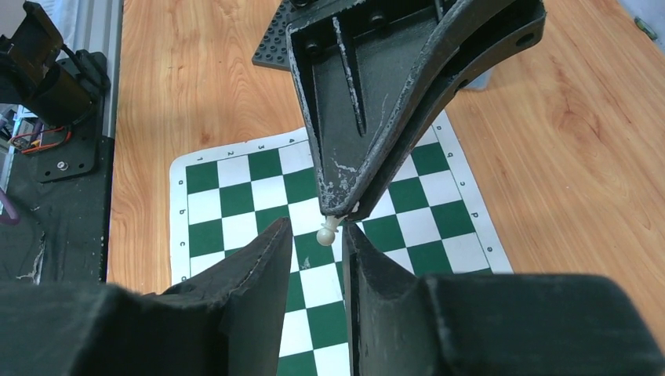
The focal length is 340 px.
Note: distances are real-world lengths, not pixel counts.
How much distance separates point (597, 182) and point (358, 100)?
357 millimetres

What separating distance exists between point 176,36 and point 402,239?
0.434 metres

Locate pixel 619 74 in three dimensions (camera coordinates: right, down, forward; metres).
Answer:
(0.362, -0.140, 0.416)

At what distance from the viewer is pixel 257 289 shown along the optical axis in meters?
0.084

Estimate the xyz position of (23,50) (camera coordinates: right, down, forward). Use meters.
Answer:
(-0.298, -0.132, 0.325)

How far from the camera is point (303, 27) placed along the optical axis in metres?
0.139

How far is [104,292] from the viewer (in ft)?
0.111

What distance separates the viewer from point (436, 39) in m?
0.118

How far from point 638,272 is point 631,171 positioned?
11.2 cm

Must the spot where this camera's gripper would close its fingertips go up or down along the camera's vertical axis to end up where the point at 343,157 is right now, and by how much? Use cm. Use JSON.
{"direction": "up", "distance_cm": 3.0}

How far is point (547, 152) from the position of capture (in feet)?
1.241

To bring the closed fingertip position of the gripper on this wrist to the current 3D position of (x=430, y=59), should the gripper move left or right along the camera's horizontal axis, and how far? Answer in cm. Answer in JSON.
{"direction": "right", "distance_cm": 4.3}

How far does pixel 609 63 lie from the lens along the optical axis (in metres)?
0.424

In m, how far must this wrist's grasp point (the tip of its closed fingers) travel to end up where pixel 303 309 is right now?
0.202

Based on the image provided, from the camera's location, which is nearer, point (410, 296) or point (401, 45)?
point (410, 296)

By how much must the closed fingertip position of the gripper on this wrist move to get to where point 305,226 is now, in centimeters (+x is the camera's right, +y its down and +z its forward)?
(-1.9, 2.5, 20.9)

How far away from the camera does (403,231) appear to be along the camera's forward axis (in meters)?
0.349

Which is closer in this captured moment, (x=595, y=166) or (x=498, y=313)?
(x=498, y=313)

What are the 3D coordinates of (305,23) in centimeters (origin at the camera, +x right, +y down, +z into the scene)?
(-1.0, -6.8, 13.9)

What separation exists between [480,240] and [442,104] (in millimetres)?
233

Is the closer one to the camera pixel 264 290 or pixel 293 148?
pixel 264 290

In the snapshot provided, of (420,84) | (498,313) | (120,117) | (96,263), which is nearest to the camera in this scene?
(498,313)

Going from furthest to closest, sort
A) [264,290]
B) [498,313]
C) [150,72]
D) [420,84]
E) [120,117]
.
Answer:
[150,72] > [120,117] > [420,84] > [264,290] > [498,313]

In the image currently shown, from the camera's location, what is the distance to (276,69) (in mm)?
454

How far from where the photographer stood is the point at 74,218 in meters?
0.380

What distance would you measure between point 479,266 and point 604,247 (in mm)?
127

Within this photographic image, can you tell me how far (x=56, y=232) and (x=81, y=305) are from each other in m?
0.442
